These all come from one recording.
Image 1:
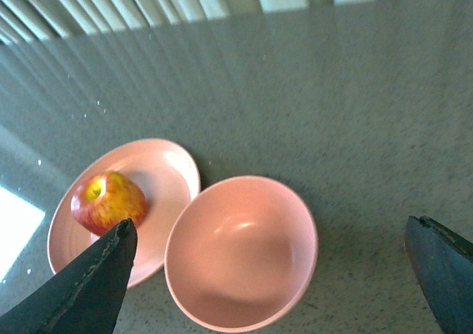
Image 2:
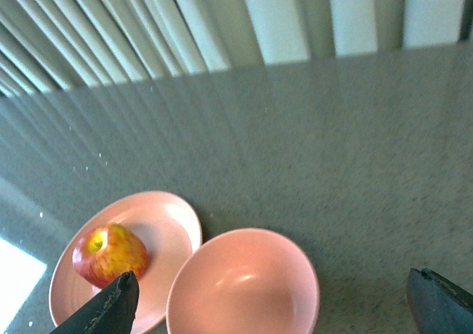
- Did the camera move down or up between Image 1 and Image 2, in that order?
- Up.
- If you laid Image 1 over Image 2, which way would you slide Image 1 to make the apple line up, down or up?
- Down.
